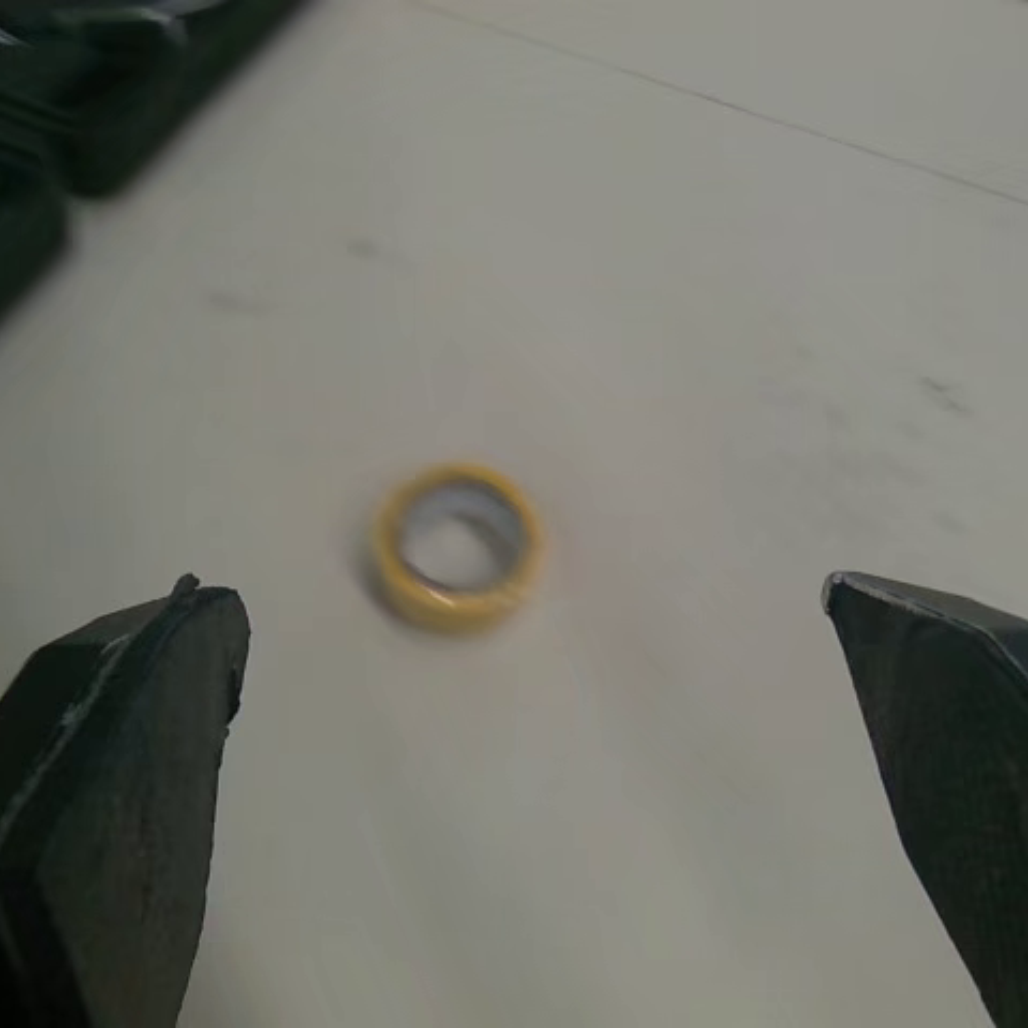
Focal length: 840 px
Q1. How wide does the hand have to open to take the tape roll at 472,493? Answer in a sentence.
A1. For the tape roll at 472,493, the width is 0.05 m.

